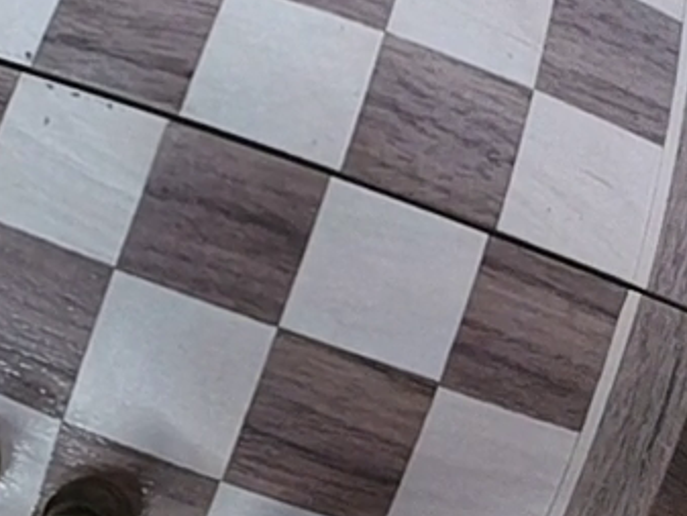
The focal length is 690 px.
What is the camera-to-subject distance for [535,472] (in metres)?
0.12

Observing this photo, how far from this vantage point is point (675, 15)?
134 millimetres

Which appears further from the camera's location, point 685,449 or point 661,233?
point 685,449

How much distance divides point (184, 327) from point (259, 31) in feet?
0.18

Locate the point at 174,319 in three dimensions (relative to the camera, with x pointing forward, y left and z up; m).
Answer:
(0.118, 0.029, -0.011)

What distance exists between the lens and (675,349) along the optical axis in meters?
0.13

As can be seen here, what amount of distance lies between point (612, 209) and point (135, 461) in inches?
3.98

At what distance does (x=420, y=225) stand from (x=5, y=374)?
0.263 feet

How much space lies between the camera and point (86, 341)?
0.379ft

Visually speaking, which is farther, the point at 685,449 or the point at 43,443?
the point at 685,449

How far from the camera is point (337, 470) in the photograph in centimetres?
12.0

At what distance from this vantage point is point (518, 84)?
0.13 meters

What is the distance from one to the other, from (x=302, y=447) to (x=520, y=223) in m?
0.06

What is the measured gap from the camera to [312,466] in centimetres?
12.0

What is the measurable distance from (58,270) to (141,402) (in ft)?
0.09

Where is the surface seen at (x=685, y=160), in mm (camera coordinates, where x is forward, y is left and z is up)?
(132, -72, 20)

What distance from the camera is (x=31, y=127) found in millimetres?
116

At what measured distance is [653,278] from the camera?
0.424ft

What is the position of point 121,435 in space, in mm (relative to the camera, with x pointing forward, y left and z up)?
(116, 39, -32)

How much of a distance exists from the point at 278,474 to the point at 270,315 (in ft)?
0.09

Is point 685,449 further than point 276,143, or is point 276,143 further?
point 685,449
